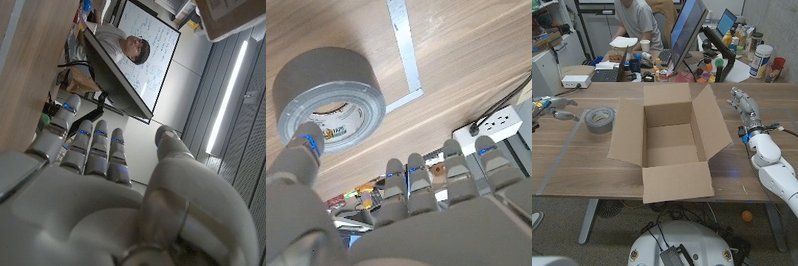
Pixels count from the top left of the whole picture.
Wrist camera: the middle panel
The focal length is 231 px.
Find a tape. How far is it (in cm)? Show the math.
Location: (329, 98)
Opposite edges: (275, 107), (381, 92)
Apparent span = √((381 − 275)² + (107 − 92)²) = 107 px
Physical span ≈ 12.2 cm
Distance = focal length × physical span ÷ apparent span = 231 × 12.2 ÷ 107 = 26.3 cm
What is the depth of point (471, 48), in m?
0.334
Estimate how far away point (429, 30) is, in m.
0.285
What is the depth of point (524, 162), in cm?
206.9
